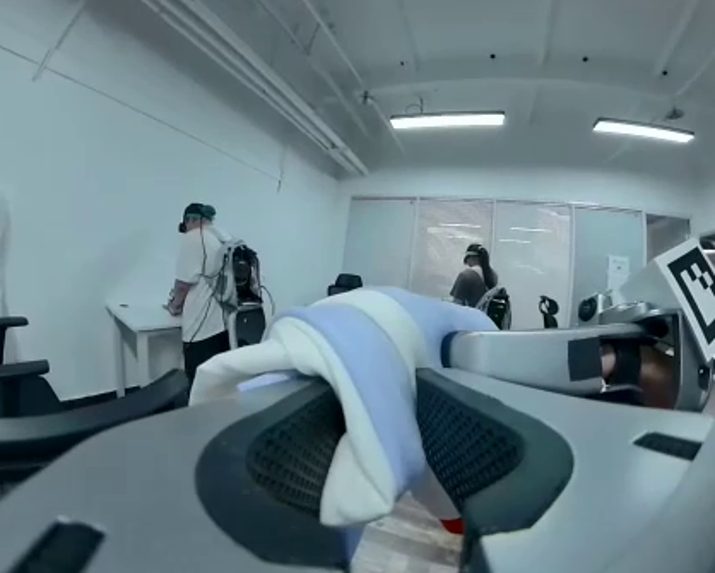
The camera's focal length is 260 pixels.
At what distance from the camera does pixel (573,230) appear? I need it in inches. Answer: 97.3 in
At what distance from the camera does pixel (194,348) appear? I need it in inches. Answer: 53.1 in
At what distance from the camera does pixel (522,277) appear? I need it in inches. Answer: 108.6 in
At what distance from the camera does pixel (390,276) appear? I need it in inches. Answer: 133.3 in
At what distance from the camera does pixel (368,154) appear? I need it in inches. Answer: 135.5 in
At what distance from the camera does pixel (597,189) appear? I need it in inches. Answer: 91.1 in
